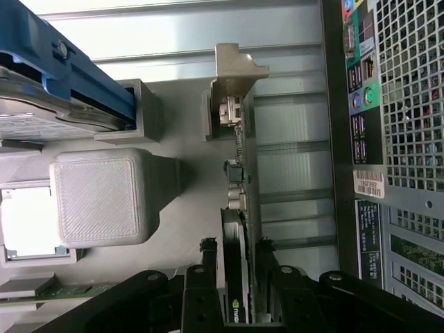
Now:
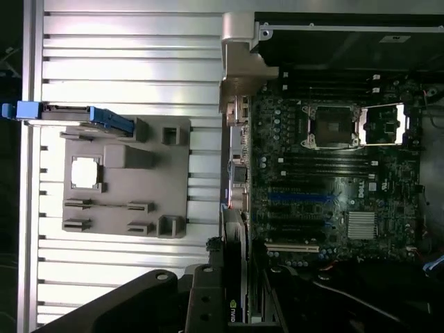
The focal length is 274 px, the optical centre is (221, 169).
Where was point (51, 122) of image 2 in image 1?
out of view
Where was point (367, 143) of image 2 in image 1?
out of view
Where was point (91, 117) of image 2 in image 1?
out of view
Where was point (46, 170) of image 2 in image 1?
out of view
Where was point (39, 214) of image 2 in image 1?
out of view
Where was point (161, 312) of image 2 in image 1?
on the gripper
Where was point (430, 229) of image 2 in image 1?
out of view
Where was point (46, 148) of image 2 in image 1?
out of view
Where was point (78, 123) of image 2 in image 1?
out of view
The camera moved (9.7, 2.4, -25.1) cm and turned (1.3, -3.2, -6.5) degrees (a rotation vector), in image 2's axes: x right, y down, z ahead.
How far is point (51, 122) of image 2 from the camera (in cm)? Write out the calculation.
In image 1: out of view, so can't triangulate
Depth ~ 33.1 cm
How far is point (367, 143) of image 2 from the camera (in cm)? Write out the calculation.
In image 1: out of view, so can't triangulate
Depth ~ 43.0 cm
